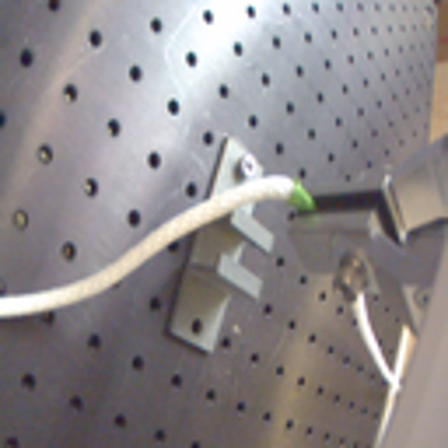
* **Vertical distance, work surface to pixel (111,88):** 0.0 centimetres.
